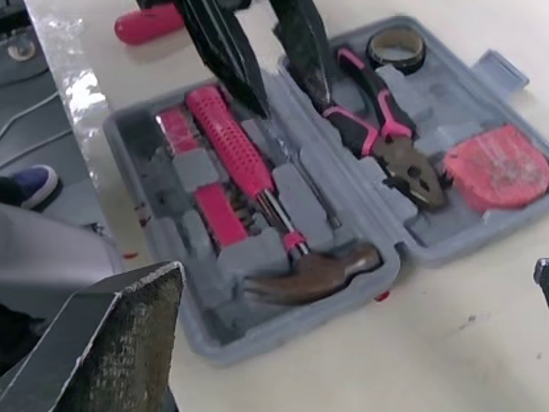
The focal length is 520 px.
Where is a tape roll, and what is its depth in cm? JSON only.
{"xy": [399, 48], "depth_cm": 38.3}
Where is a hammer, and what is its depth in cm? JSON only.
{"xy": [317, 275], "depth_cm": 27.2}
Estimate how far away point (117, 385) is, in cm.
7.0
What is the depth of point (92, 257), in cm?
47.0
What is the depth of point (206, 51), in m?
0.247
